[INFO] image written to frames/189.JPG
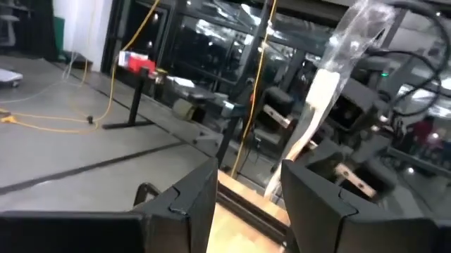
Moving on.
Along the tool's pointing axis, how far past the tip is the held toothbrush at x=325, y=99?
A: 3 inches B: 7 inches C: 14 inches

A: 3 inches

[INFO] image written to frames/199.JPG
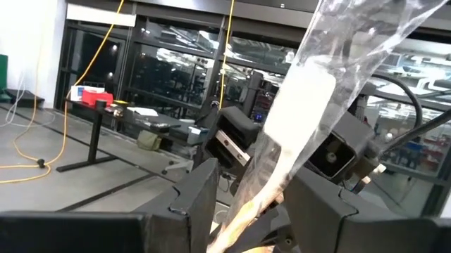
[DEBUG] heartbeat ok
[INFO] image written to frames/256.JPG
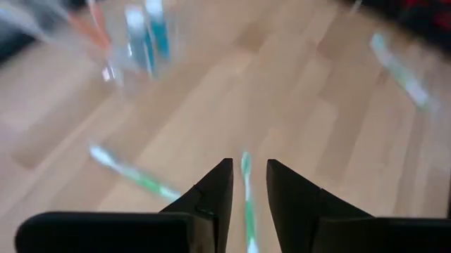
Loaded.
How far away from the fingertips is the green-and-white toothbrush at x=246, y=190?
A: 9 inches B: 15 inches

A: 9 inches

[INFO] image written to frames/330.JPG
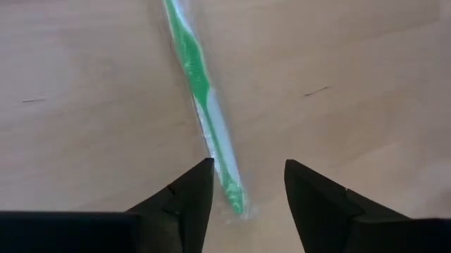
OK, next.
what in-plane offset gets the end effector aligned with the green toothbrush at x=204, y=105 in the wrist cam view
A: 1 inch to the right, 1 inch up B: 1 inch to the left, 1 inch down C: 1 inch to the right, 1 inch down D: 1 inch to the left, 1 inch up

D: 1 inch to the left, 1 inch up

